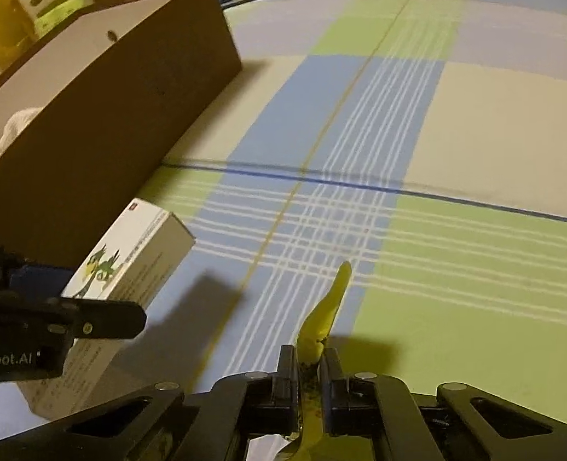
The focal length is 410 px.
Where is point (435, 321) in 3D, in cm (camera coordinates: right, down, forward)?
(8.1, 4.8, 20.4)

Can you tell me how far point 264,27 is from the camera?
0.479m

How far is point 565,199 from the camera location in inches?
8.75

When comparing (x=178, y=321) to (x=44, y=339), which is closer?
(x=44, y=339)

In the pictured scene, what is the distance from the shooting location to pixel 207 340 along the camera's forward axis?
0.771 ft

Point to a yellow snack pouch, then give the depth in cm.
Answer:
[328, 313], 13.7 cm

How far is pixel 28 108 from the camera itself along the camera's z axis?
1.407ft

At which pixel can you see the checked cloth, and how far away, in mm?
(500, 155), 259 mm

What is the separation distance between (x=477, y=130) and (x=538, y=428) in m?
0.265

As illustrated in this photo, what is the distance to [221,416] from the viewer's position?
76mm

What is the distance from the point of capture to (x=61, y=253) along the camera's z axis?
28.3 centimetres

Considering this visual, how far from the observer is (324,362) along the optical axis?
0.117 m

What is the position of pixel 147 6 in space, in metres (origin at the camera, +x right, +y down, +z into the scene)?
(-0.157, -0.255, 0.397)

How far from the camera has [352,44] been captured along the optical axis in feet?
1.307

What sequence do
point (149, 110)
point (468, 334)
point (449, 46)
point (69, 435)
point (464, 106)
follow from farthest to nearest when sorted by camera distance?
point (449, 46)
point (149, 110)
point (464, 106)
point (468, 334)
point (69, 435)

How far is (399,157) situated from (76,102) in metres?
0.238

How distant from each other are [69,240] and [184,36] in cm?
20.3

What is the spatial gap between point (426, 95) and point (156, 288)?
262 mm

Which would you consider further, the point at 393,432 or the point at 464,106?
the point at 464,106
